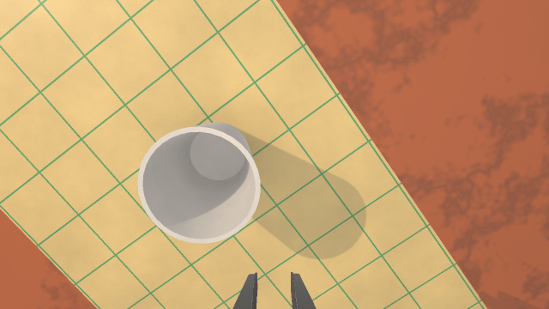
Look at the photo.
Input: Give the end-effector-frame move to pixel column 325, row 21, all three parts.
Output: 4.0 cm to the right, 11.2 cm up, 18.0 cm forward
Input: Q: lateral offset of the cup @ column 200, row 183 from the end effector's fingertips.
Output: 5.7 cm to the left
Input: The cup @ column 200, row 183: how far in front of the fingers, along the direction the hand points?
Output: 16.5 cm
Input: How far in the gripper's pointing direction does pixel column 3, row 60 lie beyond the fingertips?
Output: 17.8 cm
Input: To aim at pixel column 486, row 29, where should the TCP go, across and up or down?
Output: 16.4 cm to the right, 10.6 cm up
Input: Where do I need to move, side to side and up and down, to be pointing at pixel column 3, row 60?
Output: 20.6 cm to the left, 8.3 cm up
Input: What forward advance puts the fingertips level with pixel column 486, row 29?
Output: 18.1 cm
